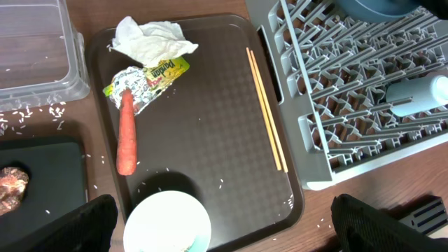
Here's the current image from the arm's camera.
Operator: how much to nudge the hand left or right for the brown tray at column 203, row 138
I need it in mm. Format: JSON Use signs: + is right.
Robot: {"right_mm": -39}
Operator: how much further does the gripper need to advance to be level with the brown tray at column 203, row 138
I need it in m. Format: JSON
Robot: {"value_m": 0.27}
